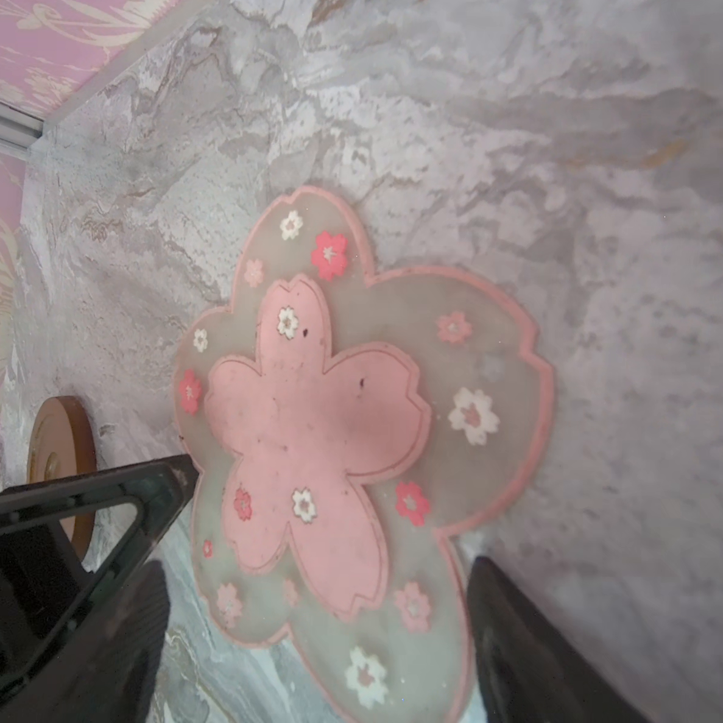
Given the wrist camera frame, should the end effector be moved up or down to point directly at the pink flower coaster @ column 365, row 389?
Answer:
up
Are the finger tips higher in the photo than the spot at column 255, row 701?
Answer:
yes
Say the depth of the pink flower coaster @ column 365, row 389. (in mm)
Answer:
120 mm
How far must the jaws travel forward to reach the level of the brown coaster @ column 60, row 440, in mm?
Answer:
158 mm
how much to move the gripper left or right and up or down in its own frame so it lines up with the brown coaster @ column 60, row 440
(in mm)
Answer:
left 165 mm, then down 86 mm
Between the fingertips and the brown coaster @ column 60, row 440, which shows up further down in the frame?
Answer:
the fingertips
